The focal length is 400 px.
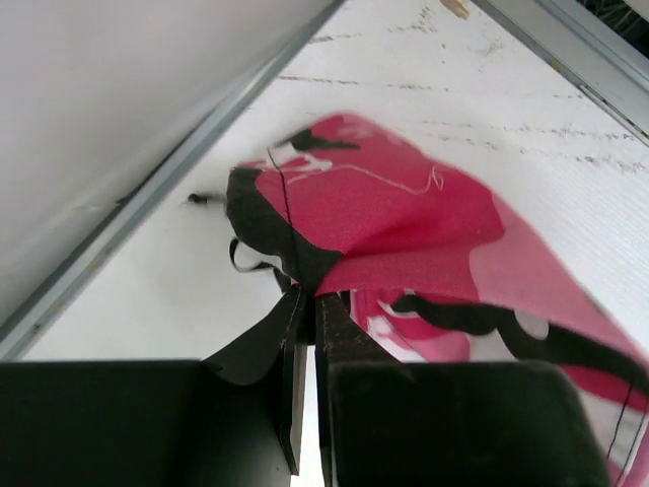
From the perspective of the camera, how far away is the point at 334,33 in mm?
282

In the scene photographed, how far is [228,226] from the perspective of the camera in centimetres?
28.3

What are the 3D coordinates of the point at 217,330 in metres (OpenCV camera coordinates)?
(-0.077, 0.057, 0.280)

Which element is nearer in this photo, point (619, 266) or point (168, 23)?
point (168, 23)

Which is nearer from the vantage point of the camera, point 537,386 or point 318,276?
point 537,386

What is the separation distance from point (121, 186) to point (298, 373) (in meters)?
0.30

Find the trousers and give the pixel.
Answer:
[406, 223]

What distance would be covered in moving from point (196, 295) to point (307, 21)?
224mm

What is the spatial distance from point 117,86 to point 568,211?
0.30 meters

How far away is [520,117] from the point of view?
268 millimetres

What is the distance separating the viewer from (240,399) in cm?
4.5

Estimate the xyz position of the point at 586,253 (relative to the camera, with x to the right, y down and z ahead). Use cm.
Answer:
(17.2, 0.3, 26.1)

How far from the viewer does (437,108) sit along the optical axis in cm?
27.3

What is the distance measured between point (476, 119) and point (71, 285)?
344 millimetres

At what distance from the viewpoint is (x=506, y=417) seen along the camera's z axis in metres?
0.03

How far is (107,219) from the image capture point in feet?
1.14

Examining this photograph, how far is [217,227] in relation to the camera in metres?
0.28

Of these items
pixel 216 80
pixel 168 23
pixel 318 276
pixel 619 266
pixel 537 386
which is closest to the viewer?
pixel 537 386
